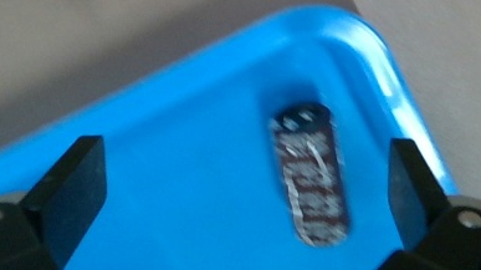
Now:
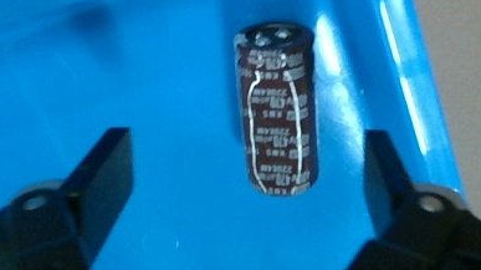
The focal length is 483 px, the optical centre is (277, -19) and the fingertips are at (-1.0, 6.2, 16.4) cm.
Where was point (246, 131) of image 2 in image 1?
[287, 196]
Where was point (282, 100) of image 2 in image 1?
[311, 170]
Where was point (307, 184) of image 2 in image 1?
[345, 236]
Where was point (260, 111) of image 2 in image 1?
[295, 180]
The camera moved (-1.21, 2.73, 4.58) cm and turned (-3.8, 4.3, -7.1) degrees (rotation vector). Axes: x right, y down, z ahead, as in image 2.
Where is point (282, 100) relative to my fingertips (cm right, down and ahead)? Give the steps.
Match in image 1: (311, 170)
Lens distortion: small
Without the rotation = (311, 170) rotated by (3.8, -4.3, 7.1) degrees = (253, 134)
Parallax in y = 134 - 100 = 34 px
Pixels from centre = 134 - (-19) = 153 px
Depth = (focal length * move down - pixels from centre * move ahead) / parallax = (483 * 2.73 - 153 * 4.58) / 34 = (1318.59 - 700.74) / 34 = 617.85 / 34 = 18.2 cm
Right of the camera = (x - centre x) * depth / focal length = (282 - 277) * 18.2 / 483 = 0.2 cm
Down from the camera = (y - centre y) * depth / focal length = (100 - (-19)) * 18.2 / 483 = 4.5 cm
From the fingertips = (right, down, depth) - fingertips = (0.2, 4.5, 18.2) - (-1.0, 6.2, 16.4) = (1.2, -1.7, 1.8) cm
Would the fingertips close on that exact spot? no
